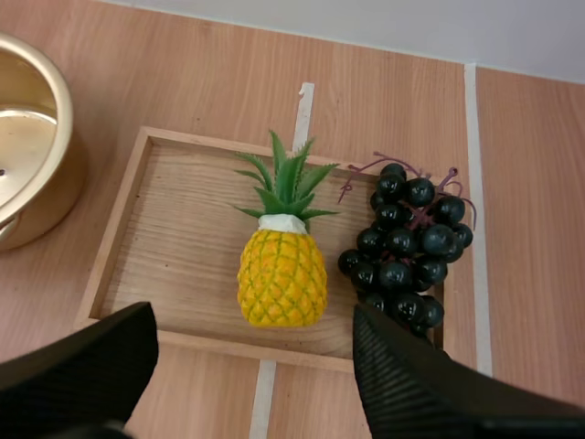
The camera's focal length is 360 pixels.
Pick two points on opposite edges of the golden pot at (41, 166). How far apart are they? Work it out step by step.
Physical span ~ 12.7 cm
Edge pixels: (42, 54), (42, 233)
Span in pixels = 233 - 54 = 179 px
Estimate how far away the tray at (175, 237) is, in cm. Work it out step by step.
Physical span ~ 15.8 cm
Edge pixels: (213, 350), (249, 145)
Span in pixels = sqrt((249 - 213)**2 + (350 - 145)**2) = 208 px
Depth = focal length * physical span / span in pixels = 360 * 15.8 / 208 = 27.3 cm
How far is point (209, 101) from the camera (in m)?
0.327
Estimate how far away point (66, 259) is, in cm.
27.1
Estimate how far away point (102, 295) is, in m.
0.250
